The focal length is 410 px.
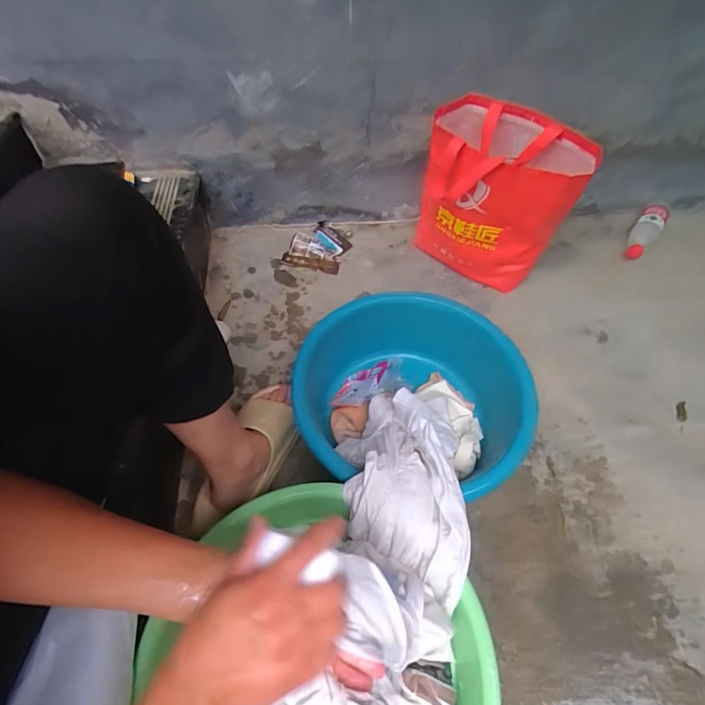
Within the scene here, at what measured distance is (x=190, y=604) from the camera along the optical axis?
1.108 ft

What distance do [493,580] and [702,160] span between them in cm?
113.0

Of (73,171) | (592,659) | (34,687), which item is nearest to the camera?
(73,171)

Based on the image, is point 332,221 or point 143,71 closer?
point 143,71

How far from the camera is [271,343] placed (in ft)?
2.761

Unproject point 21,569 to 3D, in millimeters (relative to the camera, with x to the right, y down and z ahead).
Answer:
(-239, 157, 296)

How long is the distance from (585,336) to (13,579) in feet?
3.167

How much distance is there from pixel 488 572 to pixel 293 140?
0.880 metres

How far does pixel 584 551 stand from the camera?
636mm

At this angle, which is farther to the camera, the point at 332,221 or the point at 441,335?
the point at 332,221

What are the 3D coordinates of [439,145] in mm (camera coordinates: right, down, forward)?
(167, -399, 788)

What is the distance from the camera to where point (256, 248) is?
100.9cm

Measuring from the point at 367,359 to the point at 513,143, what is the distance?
21.41 inches

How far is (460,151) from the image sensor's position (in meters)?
0.714

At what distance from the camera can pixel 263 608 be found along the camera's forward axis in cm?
30.9

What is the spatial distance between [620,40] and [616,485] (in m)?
0.866

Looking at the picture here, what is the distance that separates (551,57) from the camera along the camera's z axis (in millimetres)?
852

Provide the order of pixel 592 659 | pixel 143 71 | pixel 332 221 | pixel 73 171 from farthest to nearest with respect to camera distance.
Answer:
pixel 332 221 > pixel 143 71 > pixel 592 659 > pixel 73 171

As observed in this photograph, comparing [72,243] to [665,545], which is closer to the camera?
[72,243]

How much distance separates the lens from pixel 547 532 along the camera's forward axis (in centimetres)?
65.1

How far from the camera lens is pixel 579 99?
92.6cm

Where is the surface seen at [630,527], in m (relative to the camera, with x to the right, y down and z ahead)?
(0.445, 0.279, 0.655)

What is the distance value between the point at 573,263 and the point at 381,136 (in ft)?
1.797
